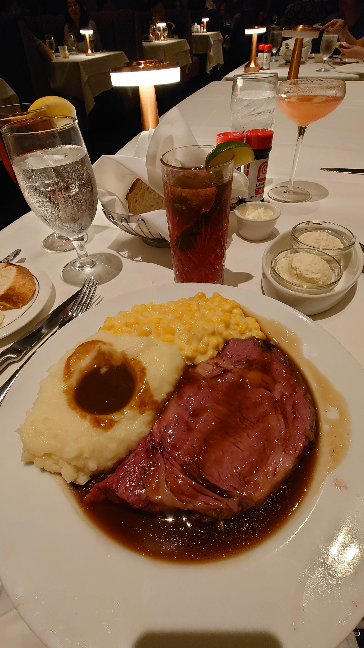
What is the length of the stemmed wine glass at (303, 114) at its widest or tallest, whichever is longer? Reply in plain English.
I'd say 16.7 centimetres.
Tell me: the creamed corn or the stemmed wine glass at (303, 114), which is nearer the camera? Reply in plain English.
The creamed corn, by the look of it.
Could you tell me how long the tall iced tea glass at (197, 212) is in the real world? Reply in plain English.
Roughly 12.8 centimetres.
Give your best guess for how wide the slice of prime rib at (219, 437) is. Reply in plain English.
Something like 10.7 centimetres.
what depth is the tall iced tea glass at (197, 212) at
Reply in plain English.
Around 34.9 centimetres.
Can you tell me whether the mashed potato at (91, 429) or the white cloth napkin at (148, 170) is closer to the camera? Reply in plain English.
The closer one is the mashed potato.
